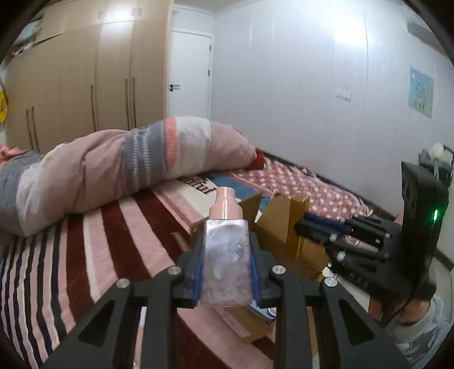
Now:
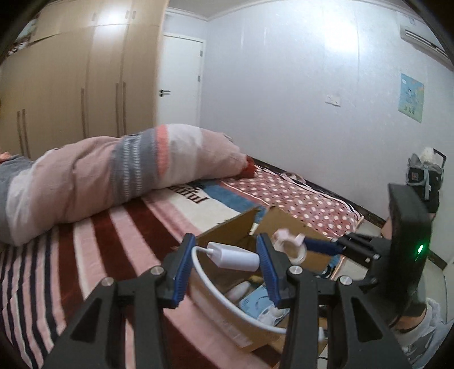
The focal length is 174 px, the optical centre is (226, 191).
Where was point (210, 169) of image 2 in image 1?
[219, 161]
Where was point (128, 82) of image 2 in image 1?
[137, 77]
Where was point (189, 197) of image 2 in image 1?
[197, 188]
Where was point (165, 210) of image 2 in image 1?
[173, 201]
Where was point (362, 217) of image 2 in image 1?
[372, 211]
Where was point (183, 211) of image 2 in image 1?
[191, 201]
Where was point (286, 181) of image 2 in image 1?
[295, 173]
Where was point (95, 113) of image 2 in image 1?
[105, 108]
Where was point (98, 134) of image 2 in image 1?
[107, 127]
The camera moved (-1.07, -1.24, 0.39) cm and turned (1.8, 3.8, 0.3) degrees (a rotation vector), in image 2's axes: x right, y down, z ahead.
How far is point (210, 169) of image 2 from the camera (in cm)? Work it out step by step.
In image 1: (219, 161)
Lens distortion: small
Without the rotation = (219, 161) rotated by (-1.8, -3.8, -0.3) degrees = (207, 167)
Parallax in x = 207 - 210 = -3 px, too small to triangulate
Estimated depth ≈ 66.4 cm
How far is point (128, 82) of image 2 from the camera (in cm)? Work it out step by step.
In image 1: (137, 77)
Lens distortion: too large to triangulate
Estimated depth ≈ 143.0 cm
